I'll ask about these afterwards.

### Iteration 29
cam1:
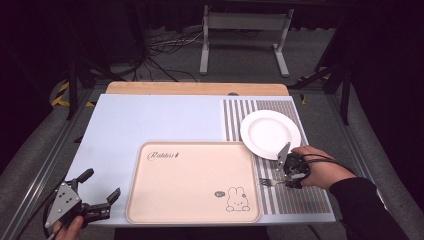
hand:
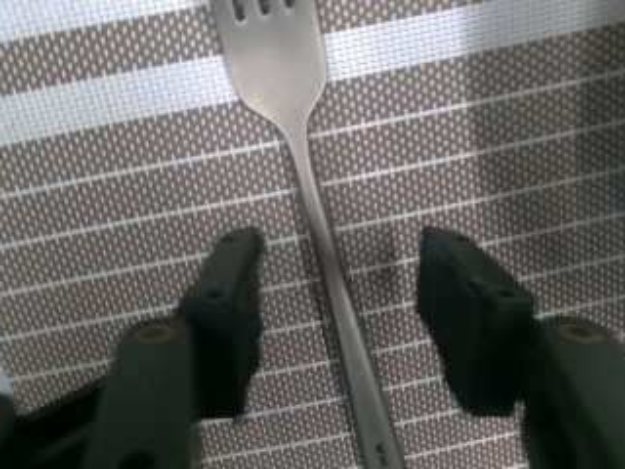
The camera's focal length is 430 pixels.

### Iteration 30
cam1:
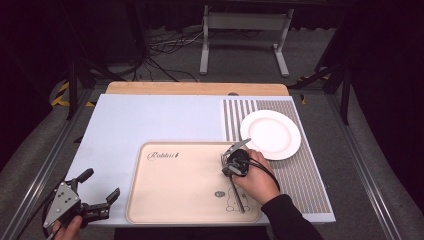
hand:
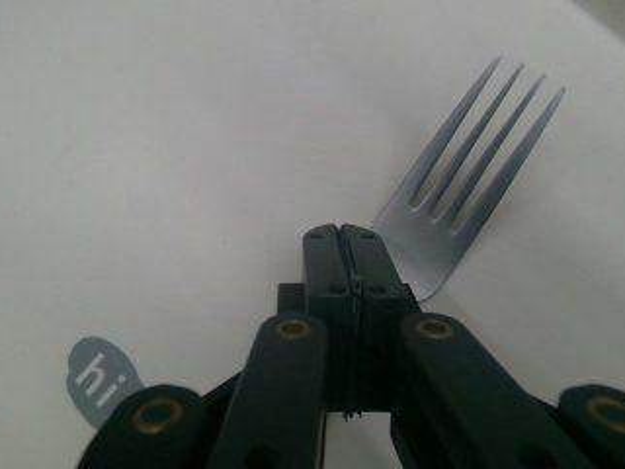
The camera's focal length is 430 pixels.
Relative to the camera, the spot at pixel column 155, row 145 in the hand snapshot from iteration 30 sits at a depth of 129 mm.
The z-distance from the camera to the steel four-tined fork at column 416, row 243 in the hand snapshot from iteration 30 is 117 mm.
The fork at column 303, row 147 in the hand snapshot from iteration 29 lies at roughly 109 mm from the camera.
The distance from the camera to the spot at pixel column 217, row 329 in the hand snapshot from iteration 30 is 115 mm.
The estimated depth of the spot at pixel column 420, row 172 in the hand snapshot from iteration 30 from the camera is 121 mm.
